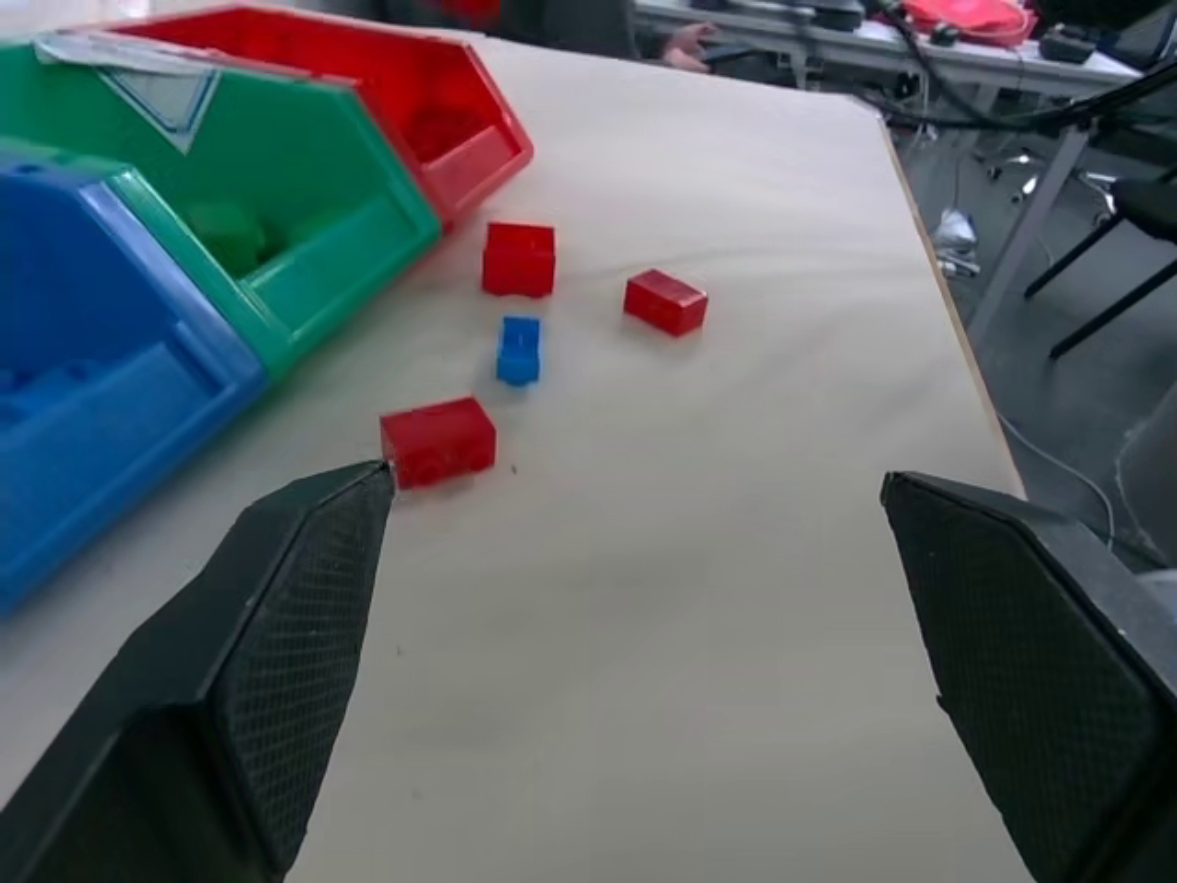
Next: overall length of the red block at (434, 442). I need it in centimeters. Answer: About 3.5 centimeters
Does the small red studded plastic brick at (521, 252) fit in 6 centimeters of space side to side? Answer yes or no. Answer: Yes
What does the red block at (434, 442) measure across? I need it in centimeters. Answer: About 2.3 centimeters
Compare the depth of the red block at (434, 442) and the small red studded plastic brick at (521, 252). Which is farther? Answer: The small red studded plastic brick
